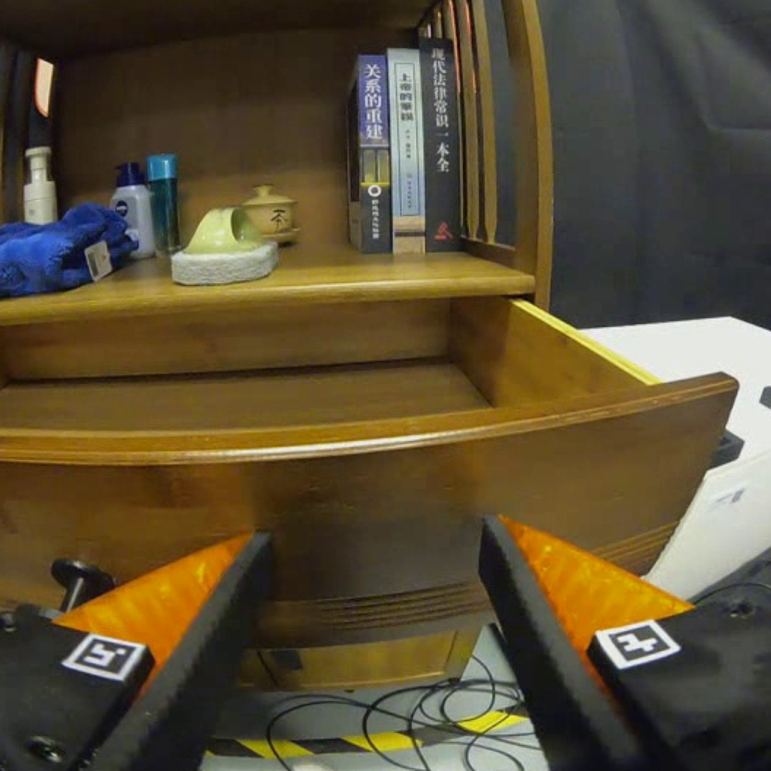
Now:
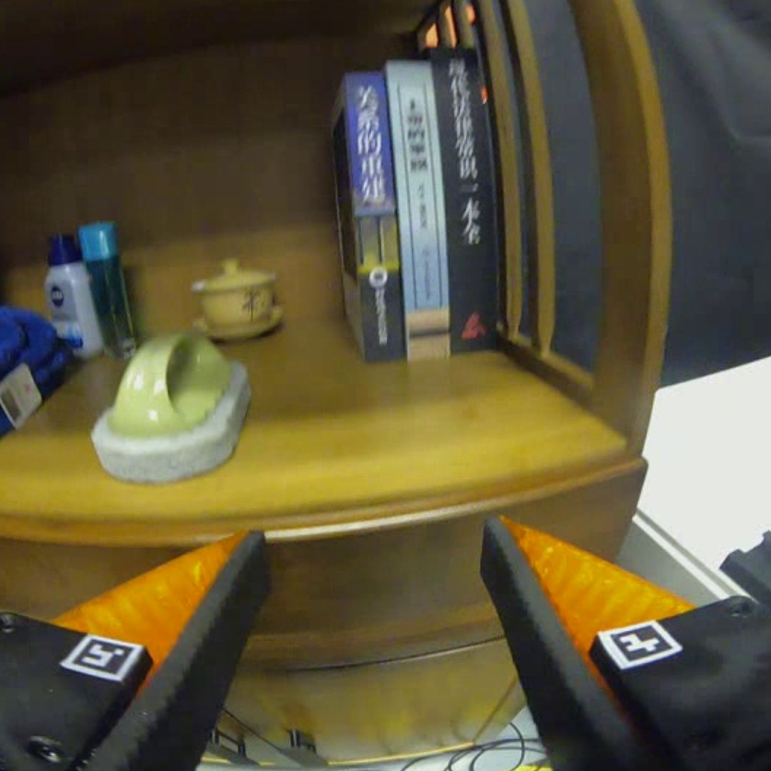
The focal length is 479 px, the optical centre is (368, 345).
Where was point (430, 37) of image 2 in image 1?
[427, 30]
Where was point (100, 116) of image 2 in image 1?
[165, 78]
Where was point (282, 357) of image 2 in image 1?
[299, 253]
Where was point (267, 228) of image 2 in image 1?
[293, 170]
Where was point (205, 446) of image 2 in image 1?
[252, 261]
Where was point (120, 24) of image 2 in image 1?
[192, 7]
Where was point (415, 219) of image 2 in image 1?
[402, 152]
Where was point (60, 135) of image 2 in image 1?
[130, 90]
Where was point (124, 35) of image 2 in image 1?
[193, 17]
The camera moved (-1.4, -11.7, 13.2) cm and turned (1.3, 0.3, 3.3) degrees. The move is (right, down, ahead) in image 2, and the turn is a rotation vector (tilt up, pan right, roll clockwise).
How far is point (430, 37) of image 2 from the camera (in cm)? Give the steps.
Match in image 1: (427, 30)
Lens distortion: too large to triangulate
Depth ≈ 42.0 cm
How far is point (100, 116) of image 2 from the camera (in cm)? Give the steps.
Match in image 1: (165, 78)
Lens distortion: too large to triangulate
Depth ≈ 44.7 cm
